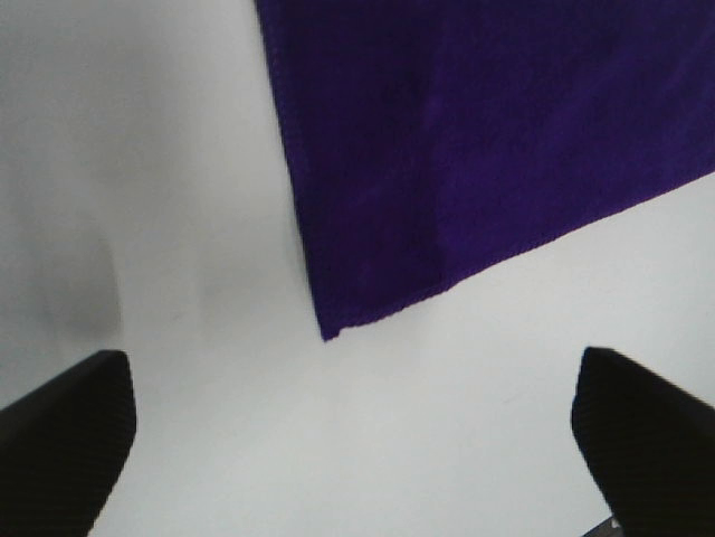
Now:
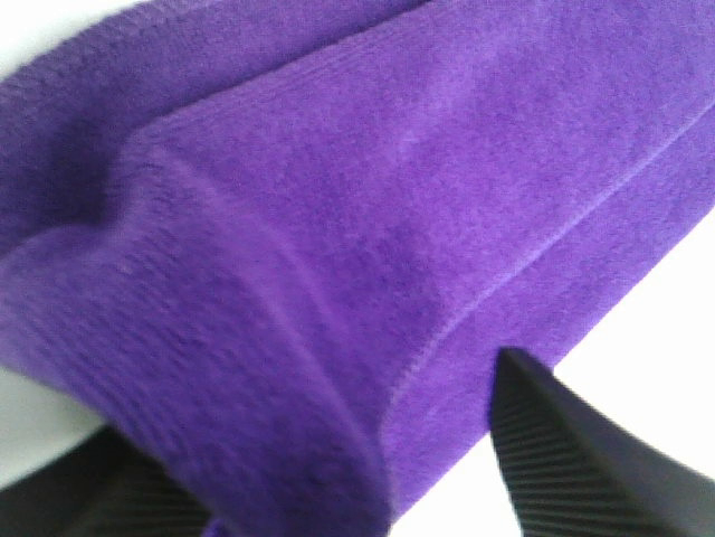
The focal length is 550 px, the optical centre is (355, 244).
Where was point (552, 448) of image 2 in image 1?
on the gripper
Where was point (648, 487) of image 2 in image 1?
on the gripper
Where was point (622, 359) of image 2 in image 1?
out of view
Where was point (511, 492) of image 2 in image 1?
on the gripper
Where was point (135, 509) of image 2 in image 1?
on the gripper
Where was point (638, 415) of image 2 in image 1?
out of view
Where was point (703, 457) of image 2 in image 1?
out of view
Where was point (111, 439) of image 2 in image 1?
on the gripper
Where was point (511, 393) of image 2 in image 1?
on the gripper
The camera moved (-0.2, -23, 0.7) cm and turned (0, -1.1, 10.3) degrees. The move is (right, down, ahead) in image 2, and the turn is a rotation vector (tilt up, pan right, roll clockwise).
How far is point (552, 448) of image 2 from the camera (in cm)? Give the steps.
Same point in image 1: it moves with the camera, so can't triangulate
Depth by eye: about 8.9 cm
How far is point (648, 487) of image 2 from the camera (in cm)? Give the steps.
Same point in image 1: it moves with the camera, so can't triangulate
Depth by eye: about 7.0 cm
